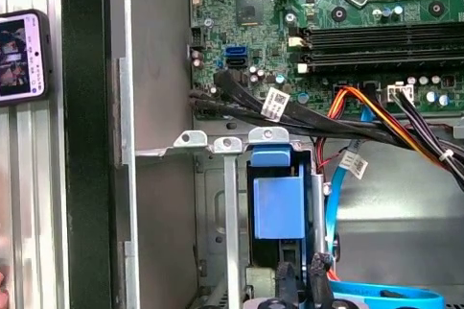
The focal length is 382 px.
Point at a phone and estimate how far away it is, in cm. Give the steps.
Location: (8, 56)
Edges: (10, 13), (10, 101)
Size in the image = 101 − 13 = 88 px
Physical size ≈ 7.6 cm
Depth = focal length × physical size / size in the image = 382 × 7.6 / 88 = 33.0 cm
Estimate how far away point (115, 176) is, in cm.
15.5
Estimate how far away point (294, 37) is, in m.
0.282
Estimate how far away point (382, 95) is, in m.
0.284
